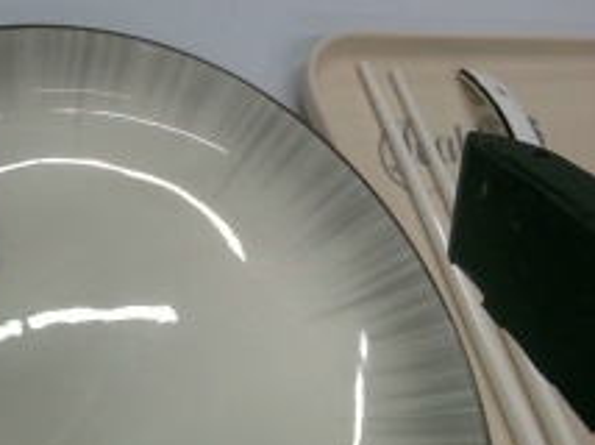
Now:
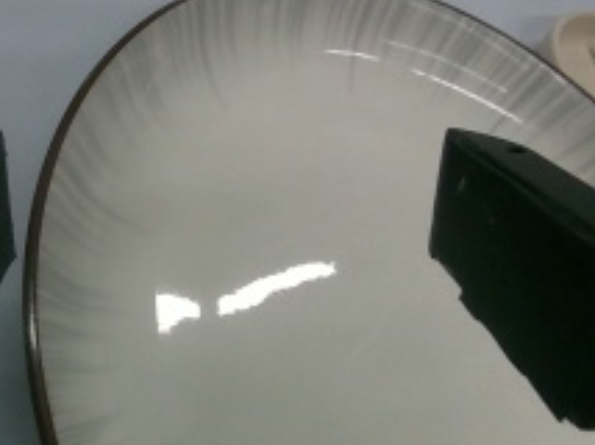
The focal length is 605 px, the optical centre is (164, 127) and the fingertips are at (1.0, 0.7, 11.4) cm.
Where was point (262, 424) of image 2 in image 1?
out of view
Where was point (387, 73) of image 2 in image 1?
[118, 126]
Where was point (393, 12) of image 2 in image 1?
[115, 60]
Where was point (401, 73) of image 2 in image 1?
[133, 124]
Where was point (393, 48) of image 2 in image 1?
[121, 99]
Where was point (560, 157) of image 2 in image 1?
[298, 196]
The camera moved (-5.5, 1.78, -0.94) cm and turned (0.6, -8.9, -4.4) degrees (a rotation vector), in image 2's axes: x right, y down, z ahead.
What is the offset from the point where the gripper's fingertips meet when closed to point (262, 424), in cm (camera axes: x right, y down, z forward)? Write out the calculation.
Match in image 1: out of view, so can't triangulate
Depth ≈ 13.9 cm
Right of the camera = (x - centre x) · depth / focal length = (262 - 164) · 13.9 / 605 = 2.3 cm
Down from the camera = (y - centre y) · depth / focal length = (424 - 127) · 13.9 / 605 = 6.8 cm
From the fingertips = (right, down, depth) - fingertips = (2.3, 6.8, 13.9) - (1.0, 0.7, 11.4) = (1.3, 6.1, 2.5) cm
Would closing now pinch that exact spot? no
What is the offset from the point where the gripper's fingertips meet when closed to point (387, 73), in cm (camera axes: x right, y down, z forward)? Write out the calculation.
Match in image 1: (118, 126)
Lens distortion: small
With the camera's turn undone = (118, 126) rotated by (-0.6, 8.9, 4.4) degrees = (212, 132)
Parallax in x = 212 - 387 = -175 px
Pixels from centre = 212 - 164 = 48 px
Depth = (focal length · move right - pixels from centre · move ahead) / parallax = (605 · (-5.5) - 48 · (-0.94)) / (-175) = (-3327.5 - (-45.12)) / (-175) = -3282.38 / (-175) = 18.8 cm
Right of the camera = (x - centre x) · depth / focal length = (387 - 164) · 18.8 / 605 = 6.9 cm
Down from the camera = (y - centre y) · depth / focal length = (73 - 127) · 18.8 / 605 = -1.7 cm
From the fingertips = (right, down, depth) - fingertips = (6.9, -1.7, 18.8) - (1.0, 0.7, 11.4) = (5.9, -2.4, 7.4) cm
Would closing now pinch that exact spot? no
